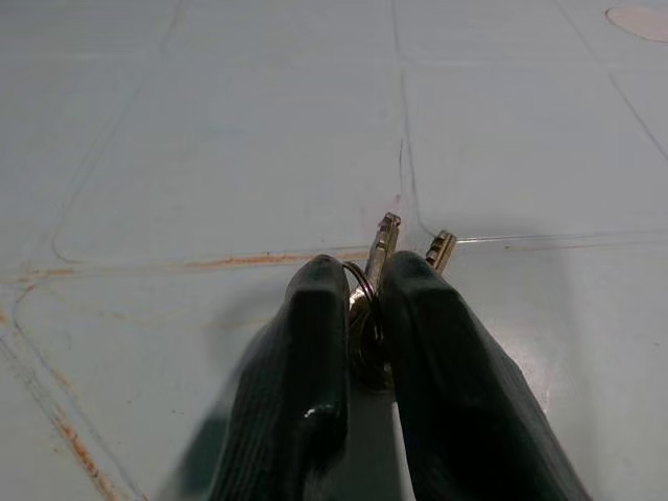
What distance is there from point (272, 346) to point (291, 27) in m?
0.179

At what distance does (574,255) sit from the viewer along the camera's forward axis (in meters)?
0.131

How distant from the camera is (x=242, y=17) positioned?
8.01 inches

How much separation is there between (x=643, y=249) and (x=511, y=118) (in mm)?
71

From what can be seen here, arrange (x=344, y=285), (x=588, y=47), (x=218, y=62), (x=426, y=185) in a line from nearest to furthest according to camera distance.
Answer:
(x=344, y=285), (x=426, y=185), (x=218, y=62), (x=588, y=47)

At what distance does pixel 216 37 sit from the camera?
19.1 centimetres

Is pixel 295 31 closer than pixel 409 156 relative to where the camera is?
No

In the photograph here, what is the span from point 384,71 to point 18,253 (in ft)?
0.500

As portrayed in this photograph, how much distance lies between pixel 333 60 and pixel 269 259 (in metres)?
0.112

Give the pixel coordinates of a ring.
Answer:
(364, 279)

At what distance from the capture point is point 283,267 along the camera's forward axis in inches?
4.65

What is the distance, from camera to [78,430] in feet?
0.297

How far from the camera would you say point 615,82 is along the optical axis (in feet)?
0.660

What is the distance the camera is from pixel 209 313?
0.108 metres

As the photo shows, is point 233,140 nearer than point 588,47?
Yes

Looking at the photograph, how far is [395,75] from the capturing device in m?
0.185

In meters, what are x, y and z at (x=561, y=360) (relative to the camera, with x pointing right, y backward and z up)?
(0.058, -0.108, -0.029)

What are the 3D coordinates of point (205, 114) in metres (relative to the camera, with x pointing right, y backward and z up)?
(-0.047, -0.156, 0.049)
